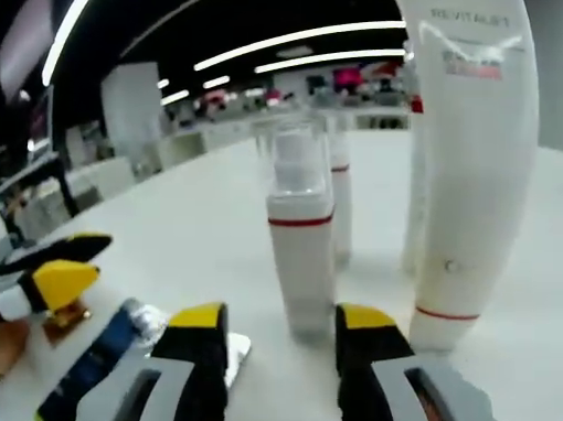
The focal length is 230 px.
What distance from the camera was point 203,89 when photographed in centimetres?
416.4

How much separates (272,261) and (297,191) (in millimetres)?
133

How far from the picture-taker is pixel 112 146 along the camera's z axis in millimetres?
3293

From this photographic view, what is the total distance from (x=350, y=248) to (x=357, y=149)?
0.466 metres

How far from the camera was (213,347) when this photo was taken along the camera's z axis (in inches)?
2.80

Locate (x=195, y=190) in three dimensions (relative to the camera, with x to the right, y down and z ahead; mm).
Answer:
(-175, -41, 457)

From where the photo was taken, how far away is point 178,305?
0.170 metres

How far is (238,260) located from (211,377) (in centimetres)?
16.3

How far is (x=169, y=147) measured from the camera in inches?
115.39

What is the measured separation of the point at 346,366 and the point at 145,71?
503.3 centimetres

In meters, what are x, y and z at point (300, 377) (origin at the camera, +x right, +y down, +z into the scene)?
(0.011, 0.095, 0.108)

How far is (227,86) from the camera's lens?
424.0 cm

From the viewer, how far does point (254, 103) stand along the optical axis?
169.22 inches

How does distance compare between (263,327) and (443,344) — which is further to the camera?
(263,327)

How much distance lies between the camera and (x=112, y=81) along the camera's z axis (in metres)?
2.932

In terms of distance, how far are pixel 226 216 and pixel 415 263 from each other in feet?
0.793

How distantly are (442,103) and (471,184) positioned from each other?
0.031 meters

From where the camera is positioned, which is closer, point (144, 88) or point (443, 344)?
point (443, 344)

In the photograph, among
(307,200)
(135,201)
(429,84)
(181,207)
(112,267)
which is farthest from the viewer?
(135,201)

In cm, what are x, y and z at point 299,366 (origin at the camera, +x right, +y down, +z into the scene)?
(1.0, 9.1, 11.5)

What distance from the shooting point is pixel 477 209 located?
64 mm

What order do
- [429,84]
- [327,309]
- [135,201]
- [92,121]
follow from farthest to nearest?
[92,121] → [135,201] → [327,309] → [429,84]

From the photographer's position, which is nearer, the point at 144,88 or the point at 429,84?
the point at 429,84
